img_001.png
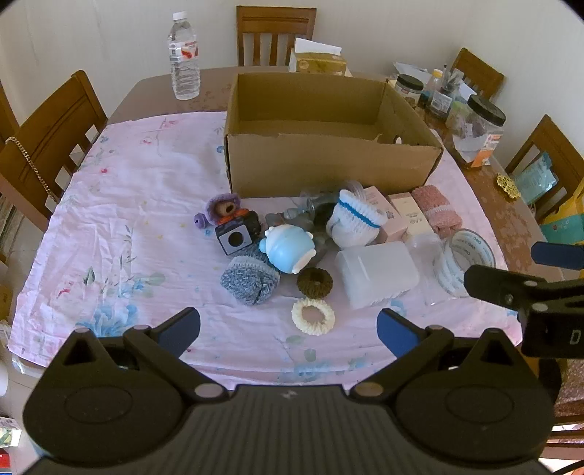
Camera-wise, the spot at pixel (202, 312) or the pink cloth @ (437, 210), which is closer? The spot at pixel (202, 312)
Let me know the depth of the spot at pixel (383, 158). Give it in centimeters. 32.3cm
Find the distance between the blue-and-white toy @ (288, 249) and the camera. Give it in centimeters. 25.4cm
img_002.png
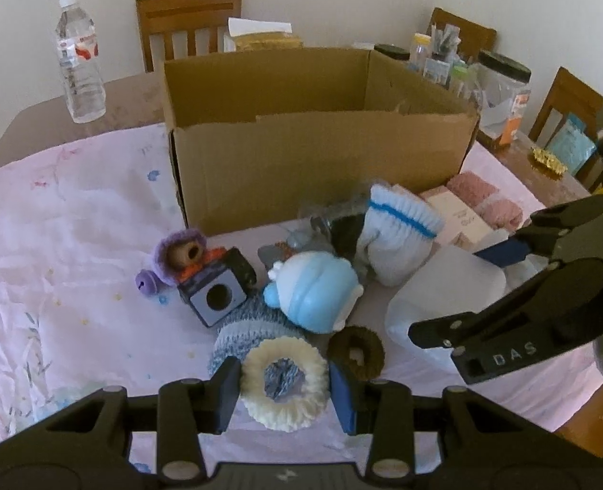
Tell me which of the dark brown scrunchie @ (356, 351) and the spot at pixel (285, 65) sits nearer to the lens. The dark brown scrunchie @ (356, 351)
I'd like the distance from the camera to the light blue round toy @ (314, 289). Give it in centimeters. 18.8cm
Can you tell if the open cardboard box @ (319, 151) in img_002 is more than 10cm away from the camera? Yes
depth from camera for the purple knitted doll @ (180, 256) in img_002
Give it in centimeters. 24.6cm
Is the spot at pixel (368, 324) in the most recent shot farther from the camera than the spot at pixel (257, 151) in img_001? No
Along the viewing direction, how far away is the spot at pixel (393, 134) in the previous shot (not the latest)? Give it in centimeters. 44.8cm
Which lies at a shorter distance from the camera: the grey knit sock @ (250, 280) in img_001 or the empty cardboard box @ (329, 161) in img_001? The grey knit sock
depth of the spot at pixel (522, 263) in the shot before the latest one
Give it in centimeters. 35.4cm
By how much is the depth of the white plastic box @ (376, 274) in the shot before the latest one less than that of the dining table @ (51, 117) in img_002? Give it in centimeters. 22.1cm
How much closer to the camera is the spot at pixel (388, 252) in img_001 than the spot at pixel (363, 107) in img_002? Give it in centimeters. 21.3cm
